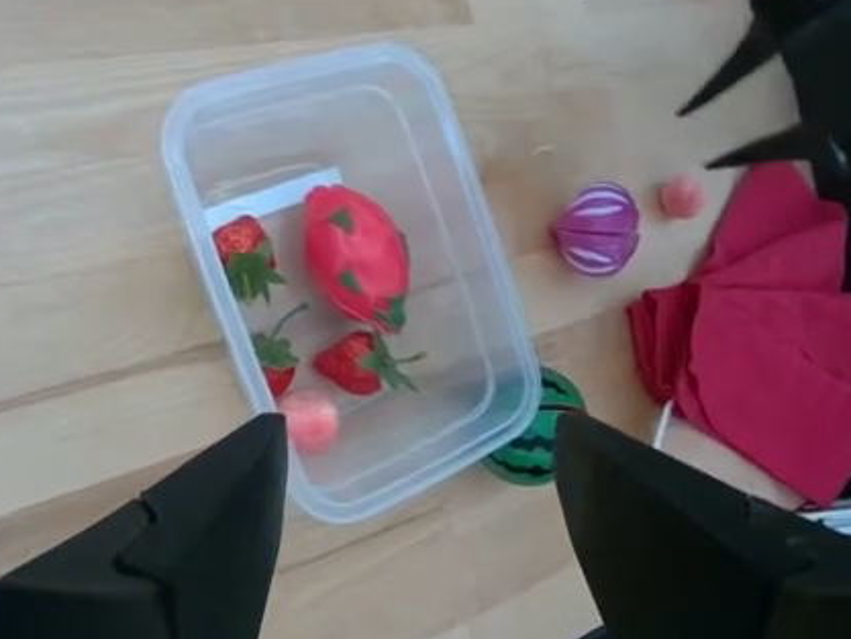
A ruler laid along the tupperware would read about 174 millimetres.
